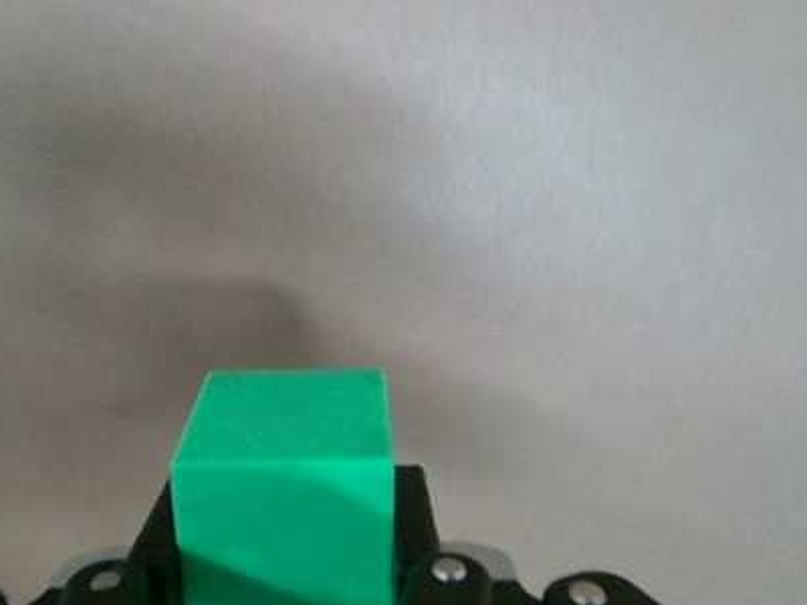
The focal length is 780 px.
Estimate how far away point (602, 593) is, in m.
0.107
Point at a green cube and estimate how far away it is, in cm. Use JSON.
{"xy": [285, 513], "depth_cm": 12.0}
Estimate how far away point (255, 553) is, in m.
0.121
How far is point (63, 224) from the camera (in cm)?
20.9
